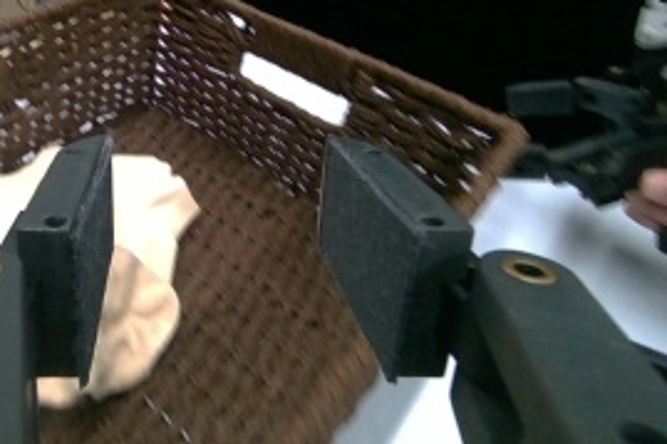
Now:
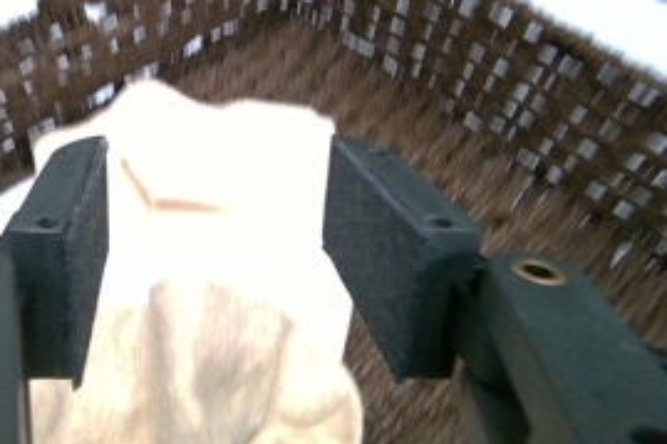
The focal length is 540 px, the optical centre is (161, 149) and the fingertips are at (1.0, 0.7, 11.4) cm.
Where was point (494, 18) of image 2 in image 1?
[250, 100]
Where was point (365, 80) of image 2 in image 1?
[194, 142]
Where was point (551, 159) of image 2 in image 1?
[296, 178]
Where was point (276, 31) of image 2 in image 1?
[139, 116]
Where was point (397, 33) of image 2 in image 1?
[208, 113]
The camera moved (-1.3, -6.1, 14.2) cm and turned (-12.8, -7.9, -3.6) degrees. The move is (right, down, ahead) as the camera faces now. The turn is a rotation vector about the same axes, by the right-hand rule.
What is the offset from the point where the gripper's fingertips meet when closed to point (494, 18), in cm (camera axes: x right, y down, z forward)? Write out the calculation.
Same point in image 1: (250, 100)
Lens distortion: small
Corrected for the turn = (250, 100) rotated by (12.8, 7.9, 3.6) degrees = (342, -22)
Shift in x = 342 - 494 = -152 px
Pixels from centre = 342 - 161 = 181 px
Depth = (focal length * move right - pixels from centre * move ahead) / shift = (540 * (-1.3) - 181 * 14.2) / (-152) = (-702 - 2570.2) / (-152) = -3272.2 / (-152) = 21.5 cm
Right of the camera ≈ 13.4 cm
Down from the camera ≈ -5.3 cm
Offset = (right, down, depth) - fingertips = (13.4, -5.3, 21.5) - (1.0, 0.7, 11.4) = (12.4, -6.0, 10.1) cm
Is that point where the fingertips would close? no
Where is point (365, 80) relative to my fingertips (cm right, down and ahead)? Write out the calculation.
Same point in image 1: (194, 142)
Lens distortion: small
Corrected for the turn = (194, 142) rotated by (12.8, 7.9, 3.6) degrees = (276, 22)
Shift in x = 276 - 365 = -89 px
Pixels from centre = 276 - 161 = 115 px
Depth = (focal length * move right - pixels from centre * move ahead) / shift = (540 * (-1.3) - 115 * 14.2) / (-89) = (-702 - 1633) / (-89) = -2335 / (-89) = 26.2 cm
Right of the camera = (x - centre x) * depth / focal length = (365 - 161) * 26.2 / 540 = 9.9 cm
Down from the camera = (y - centre y) * depth / focal length = (80 - 149) * 26.2 / 540 = -3.3 cm
Offset = (right, down, depth) - fingertips = (9.9, -3.3, 26.2) - (1.0, 0.7, 11.4) = (8.9, -4.0, 14.8) cm
Is that point where the fingertips would close? no
